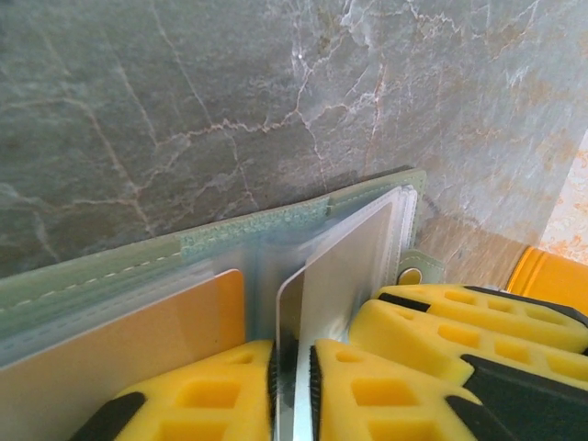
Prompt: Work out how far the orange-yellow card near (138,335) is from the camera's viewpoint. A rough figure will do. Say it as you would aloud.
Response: six centimetres

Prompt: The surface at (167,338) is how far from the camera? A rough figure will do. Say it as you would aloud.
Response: seven centimetres

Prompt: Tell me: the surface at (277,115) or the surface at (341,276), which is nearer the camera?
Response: the surface at (277,115)

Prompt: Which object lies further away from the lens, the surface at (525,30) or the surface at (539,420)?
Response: the surface at (525,30)

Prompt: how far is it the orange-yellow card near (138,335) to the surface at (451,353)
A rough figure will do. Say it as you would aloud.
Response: seven centimetres

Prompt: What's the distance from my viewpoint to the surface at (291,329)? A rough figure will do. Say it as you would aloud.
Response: nine centimetres

